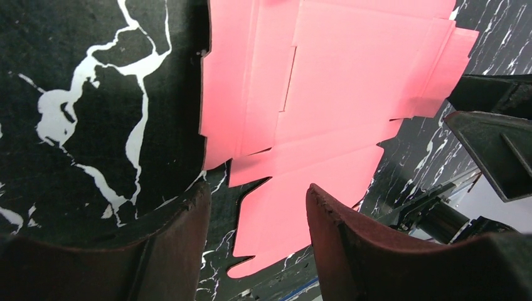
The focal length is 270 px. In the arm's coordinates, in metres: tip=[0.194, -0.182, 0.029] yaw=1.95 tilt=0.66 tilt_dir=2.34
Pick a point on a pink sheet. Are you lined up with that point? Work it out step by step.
Pink sheet: pixel (324, 67)
Spot straight below the gripper: (243, 172)
Offset right in the picture: about 0.055 m
Offset up in the picture: about 0.051 m
Picture right, in the arm's axes = (cos(yaw), sin(yaw)) = (cos(1.95), sin(1.95)) = (-0.370, 0.929)
Picture up, in the arm's axes = (-sin(yaw), cos(yaw)) = (-0.929, -0.370)
Move = offset right * picture right + offset up * picture up = 0.055 * (-0.370, 0.929) + 0.051 * (-0.929, -0.370) = (-0.068, 0.032) m
Target = tip + move = (0.194, -0.182) + (-0.068, 0.032) = (0.126, -0.150) m
Length of the move = sqrt((-0.068)^2 + 0.032^2) = 0.075 m
Lined up (within 0.02 m)? 0.075 >= 0.02, so no
